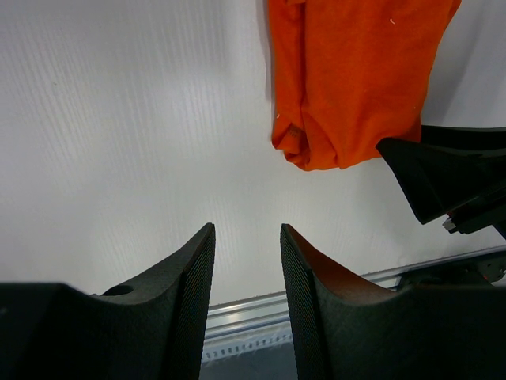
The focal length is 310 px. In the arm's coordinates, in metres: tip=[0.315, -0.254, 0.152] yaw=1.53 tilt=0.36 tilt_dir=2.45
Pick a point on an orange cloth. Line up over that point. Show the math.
Orange cloth: pixel (353, 59)
Spot straight below the gripper: (211, 123)
Gap right in the image ≈ 0.105 m
Gap up in the image ≈ 0.052 m
Image right, in the arm's axes = (cos(yaw), sin(yaw)) = (cos(1.53), sin(1.53)) = (0.041, 0.999)
Image up, in the arm's axes = (-sin(yaw), cos(yaw)) = (-0.999, 0.041)
Move = gap right × image right + gap up × image up = 0.105 × (0.041, 0.999) + 0.052 × (-0.999, 0.041) = (-0.048, 0.107) m
Target = tip + move = (0.315, -0.254) + (-0.048, 0.107) = (0.267, -0.147) m
Distance to move = √((-0.048)² + 0.107²) = 0.117 m
Lined up before moving (within 0.02 m)? 0.117 ≥ 0.02, so no
